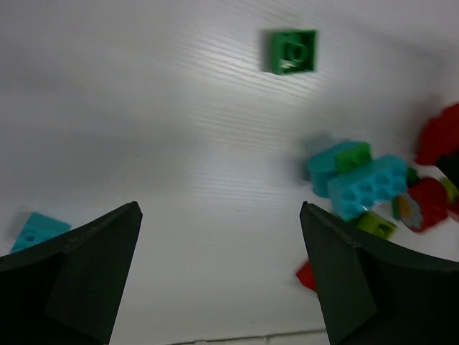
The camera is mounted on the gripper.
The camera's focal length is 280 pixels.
If this image were spun half a turn, would the gripper appear left of the cyan-blue lego at pixel <376, 181>? Format: JSON
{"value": "no"}
Someone who gets it wrong says the red lego at pixel <439, 139> is on which side of the gripper in the camera view, right or left? Format: JSON
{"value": "left"}
